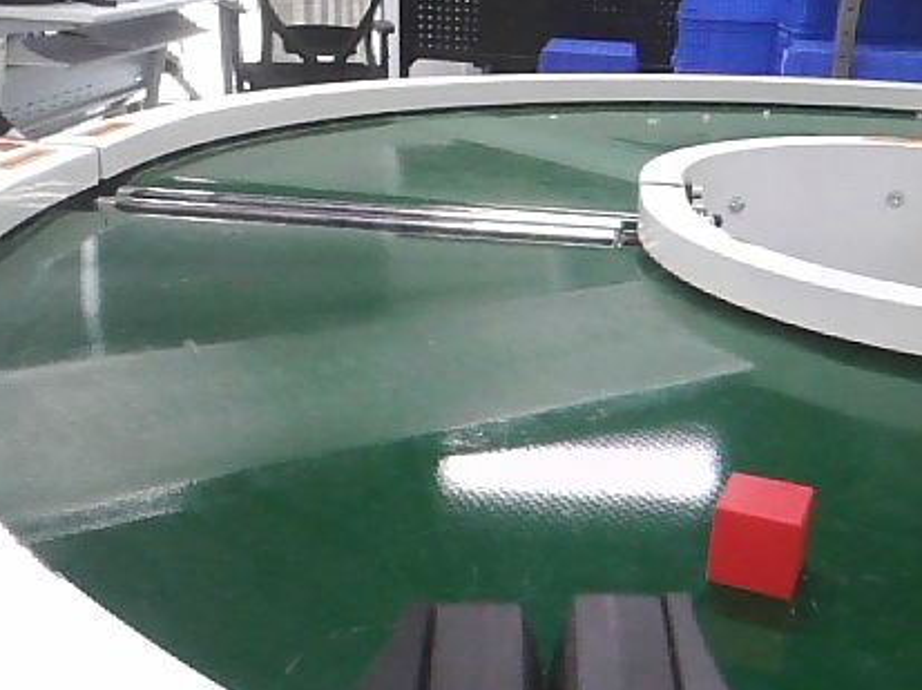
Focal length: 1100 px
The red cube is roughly 4 cm across.
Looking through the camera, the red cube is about 44 cm away.
